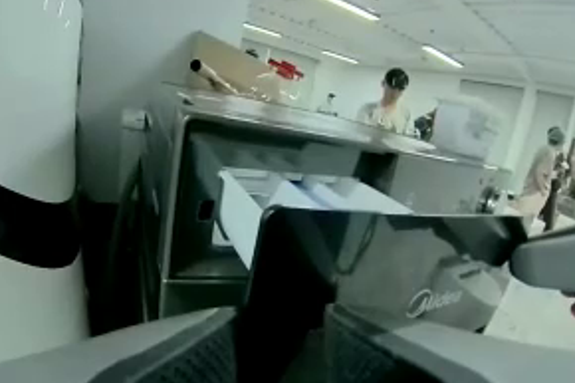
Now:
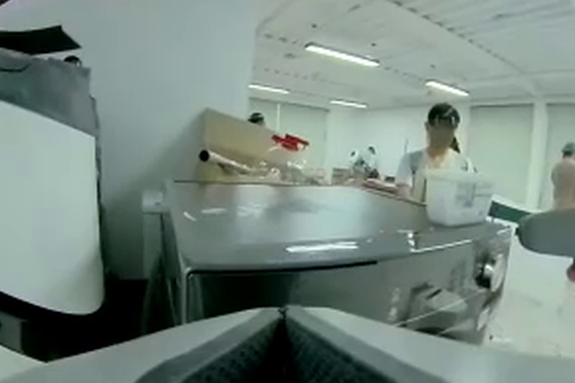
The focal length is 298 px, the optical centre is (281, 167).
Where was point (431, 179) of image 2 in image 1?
[443, 104]
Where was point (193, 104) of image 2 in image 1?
[186, 25]
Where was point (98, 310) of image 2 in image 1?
[66, 201]
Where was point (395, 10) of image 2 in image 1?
out of view
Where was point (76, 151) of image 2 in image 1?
[62, 16]
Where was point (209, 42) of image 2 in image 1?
out of view
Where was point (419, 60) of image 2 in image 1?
[419, 22]
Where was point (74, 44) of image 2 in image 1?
out of view
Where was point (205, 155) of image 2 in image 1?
[196, 65]
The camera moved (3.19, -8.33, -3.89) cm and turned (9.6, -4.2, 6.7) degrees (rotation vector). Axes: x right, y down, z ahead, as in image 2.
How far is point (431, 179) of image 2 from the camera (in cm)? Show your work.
Same point in image 1: (443, 104)
Lens distortion: too large to triangulate
Estimated depth ≈ 50.3 cm
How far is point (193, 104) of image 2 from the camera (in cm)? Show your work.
Same point in image 1: (186, 25)
Lens distortion: too large to triangulate
Estimated depth ≈ 161.6 cm
